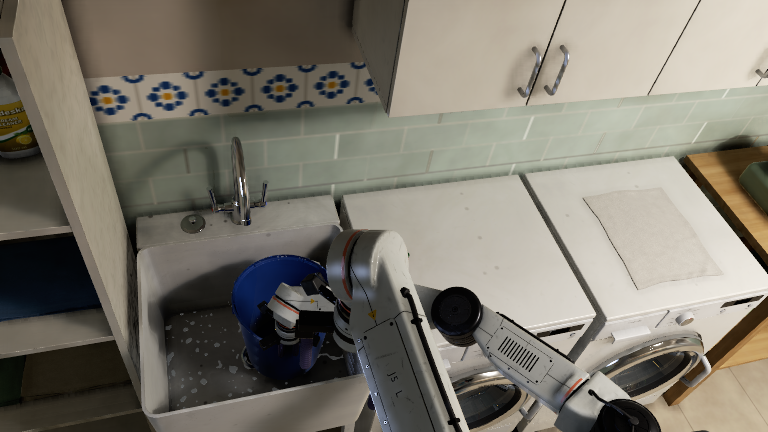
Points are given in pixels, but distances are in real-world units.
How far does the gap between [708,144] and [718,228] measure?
384 mm

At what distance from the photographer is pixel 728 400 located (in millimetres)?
2569

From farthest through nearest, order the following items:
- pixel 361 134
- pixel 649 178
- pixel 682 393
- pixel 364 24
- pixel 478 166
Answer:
pixel 682 393 > pixel 649 178 > pixel 478 166 > pixel 361 134 > pixel 364 24

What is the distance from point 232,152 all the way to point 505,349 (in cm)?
83.0

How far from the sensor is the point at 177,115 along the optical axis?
151.3cm

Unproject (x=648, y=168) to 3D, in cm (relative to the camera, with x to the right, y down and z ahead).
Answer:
(91.8, -16.5, 215.7)

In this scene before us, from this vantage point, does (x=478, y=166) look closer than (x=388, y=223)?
No

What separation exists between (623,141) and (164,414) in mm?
1622

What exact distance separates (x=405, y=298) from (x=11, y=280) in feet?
4.032

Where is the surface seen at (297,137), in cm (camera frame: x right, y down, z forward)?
(-23.3, -21.1, 167.3)

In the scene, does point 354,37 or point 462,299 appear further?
point 354,37

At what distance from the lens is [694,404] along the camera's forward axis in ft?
8.322

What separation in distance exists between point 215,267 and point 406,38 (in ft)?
3.186

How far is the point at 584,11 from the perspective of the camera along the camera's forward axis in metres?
1.197

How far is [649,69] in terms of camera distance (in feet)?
4.502

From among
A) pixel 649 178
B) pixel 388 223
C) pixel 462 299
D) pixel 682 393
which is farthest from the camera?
pixel 682 393

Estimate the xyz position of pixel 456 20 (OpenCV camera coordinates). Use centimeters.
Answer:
(13.2, -35.6, 113.2)

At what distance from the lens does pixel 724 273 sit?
6.169ft

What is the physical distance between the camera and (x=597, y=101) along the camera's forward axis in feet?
6.211

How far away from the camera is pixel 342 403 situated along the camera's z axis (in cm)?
161.2

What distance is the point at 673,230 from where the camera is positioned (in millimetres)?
1967

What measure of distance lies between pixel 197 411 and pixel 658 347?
136.1 cm

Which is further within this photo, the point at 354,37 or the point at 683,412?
the point at 683,412
